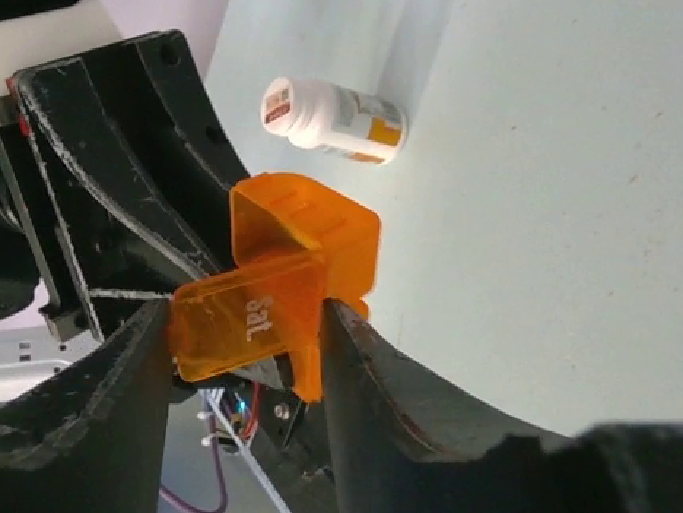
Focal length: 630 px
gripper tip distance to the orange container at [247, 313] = 0.9 cm
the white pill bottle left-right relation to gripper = Right
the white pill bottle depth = 43.6 cm
